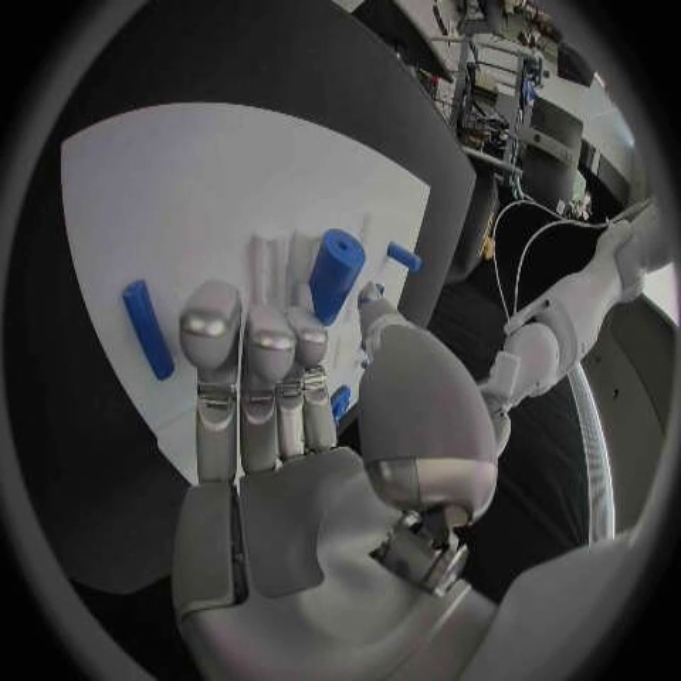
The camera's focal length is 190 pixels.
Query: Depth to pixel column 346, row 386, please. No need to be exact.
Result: 0.33 m
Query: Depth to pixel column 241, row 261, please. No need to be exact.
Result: 0.11 m
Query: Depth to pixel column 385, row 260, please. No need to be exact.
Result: 0.24 m
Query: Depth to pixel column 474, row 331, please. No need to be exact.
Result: 1.51 m
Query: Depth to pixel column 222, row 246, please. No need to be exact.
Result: 0.10 m
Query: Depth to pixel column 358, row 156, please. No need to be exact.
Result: 0.13 m
